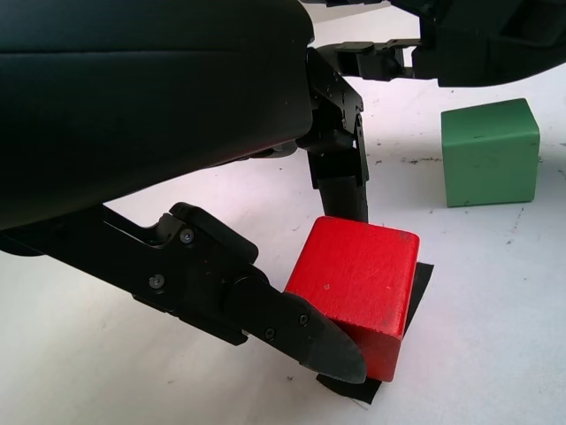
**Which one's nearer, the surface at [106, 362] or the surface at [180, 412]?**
the surface at [180, 412]

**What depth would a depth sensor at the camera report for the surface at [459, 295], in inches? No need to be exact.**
7 inches

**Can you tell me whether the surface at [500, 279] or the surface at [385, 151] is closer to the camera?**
the surface at [500, 279]

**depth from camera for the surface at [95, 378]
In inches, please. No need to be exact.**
9 inches

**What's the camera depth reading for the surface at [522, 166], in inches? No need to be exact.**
8 inches

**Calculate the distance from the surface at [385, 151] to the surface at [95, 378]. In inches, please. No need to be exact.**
11 inches

